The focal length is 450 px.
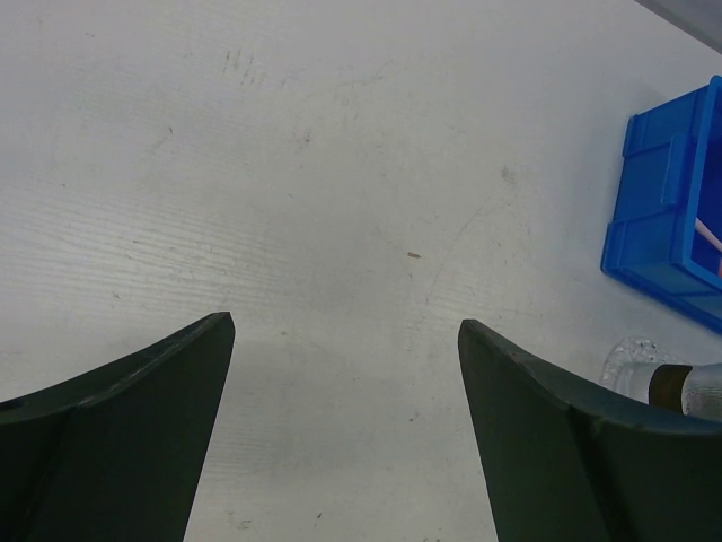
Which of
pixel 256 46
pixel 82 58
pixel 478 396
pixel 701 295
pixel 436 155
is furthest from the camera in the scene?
pixel 701 295

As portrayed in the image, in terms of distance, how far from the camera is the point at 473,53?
404mm

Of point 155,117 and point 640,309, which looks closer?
point 155,117

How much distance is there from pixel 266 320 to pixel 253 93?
16.4 centimetres

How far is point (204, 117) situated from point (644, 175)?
41.3cm

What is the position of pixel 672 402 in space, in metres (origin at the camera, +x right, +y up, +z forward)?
(0.276, -0.111, 0.385)

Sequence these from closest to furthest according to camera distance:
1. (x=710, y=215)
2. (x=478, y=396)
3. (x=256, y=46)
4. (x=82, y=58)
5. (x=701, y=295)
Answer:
(x=478, y=396)
(x=82, y=58)
(x=256, y=46)
(x=701, y=295)
(x=710, y=215)

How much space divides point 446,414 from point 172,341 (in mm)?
294

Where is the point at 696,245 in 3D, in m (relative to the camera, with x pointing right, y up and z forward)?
(0.348, 0.031, 0.451)

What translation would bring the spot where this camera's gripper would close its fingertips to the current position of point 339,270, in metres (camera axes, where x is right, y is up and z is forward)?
(-0.010, 0.021, 0.187)

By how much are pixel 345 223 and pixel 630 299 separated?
33.0cm

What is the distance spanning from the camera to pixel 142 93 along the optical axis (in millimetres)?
290

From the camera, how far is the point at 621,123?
48.1 centimetres

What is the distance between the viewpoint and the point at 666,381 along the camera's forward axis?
0.40m

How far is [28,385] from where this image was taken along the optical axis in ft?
0.83

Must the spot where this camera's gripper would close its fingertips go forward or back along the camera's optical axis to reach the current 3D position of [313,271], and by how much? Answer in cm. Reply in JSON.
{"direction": "forward", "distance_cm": 17.9}

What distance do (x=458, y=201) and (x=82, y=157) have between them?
282mm

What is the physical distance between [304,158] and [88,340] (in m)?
0.19

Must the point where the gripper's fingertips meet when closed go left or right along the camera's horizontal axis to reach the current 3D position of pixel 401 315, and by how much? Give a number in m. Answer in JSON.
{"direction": "right", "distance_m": 0.039}

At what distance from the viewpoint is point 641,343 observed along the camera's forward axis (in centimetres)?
46.8

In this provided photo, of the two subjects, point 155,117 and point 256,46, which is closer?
point 155,117

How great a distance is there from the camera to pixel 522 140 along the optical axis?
16.55 inches

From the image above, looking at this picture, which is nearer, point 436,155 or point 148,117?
point 148,117

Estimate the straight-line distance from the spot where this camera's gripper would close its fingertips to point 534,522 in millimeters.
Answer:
81

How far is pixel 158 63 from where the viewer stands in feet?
0.97

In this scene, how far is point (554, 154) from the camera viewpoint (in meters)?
0.44

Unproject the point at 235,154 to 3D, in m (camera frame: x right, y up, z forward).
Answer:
(-0.087, 0.086, 0.311)
